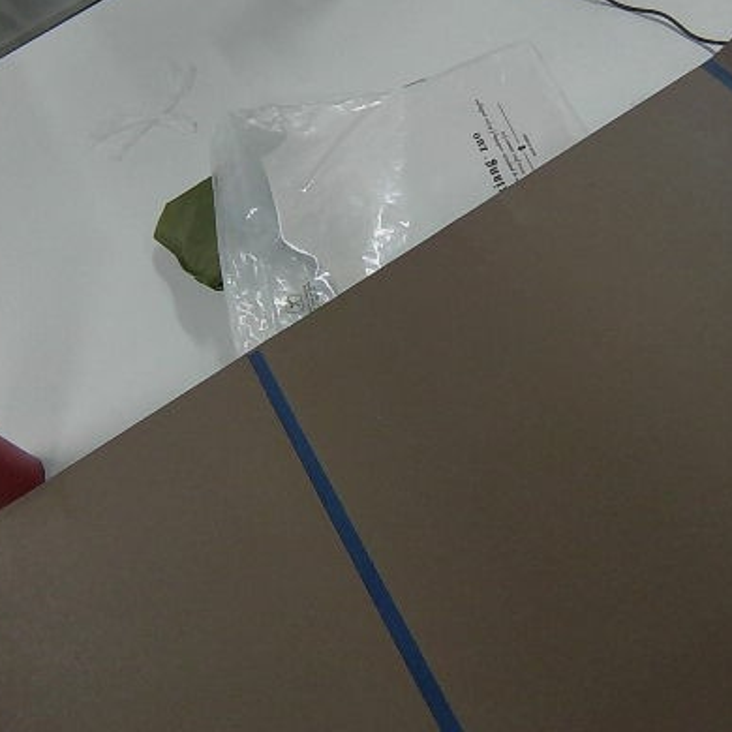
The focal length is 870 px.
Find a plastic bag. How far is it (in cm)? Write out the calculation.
Pixel: (329, 188)
Opposite edges: (219, 246), (532, 48)
Apparent span = sqrt((532 - 219)^2 + (246 - 48)^2) = 370 px
Physical span: about 36.2 cm
Distance from the camera = focal length * physical span / apparent span = 870 * 36.2 / 370 = 85.1 cm
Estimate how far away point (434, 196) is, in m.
0.782
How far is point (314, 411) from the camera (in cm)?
57.3
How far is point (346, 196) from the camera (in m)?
0.779
